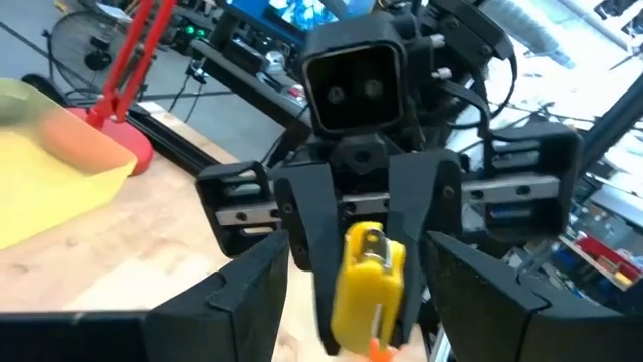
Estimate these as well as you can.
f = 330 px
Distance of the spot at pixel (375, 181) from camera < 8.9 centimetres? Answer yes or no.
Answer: No.
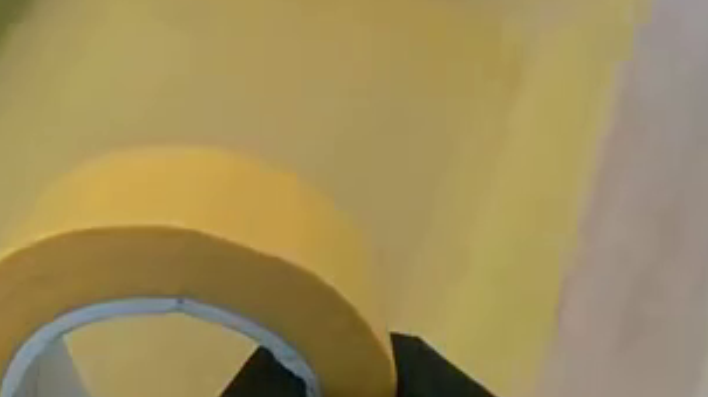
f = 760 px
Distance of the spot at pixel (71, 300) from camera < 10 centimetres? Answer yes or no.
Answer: Yes.
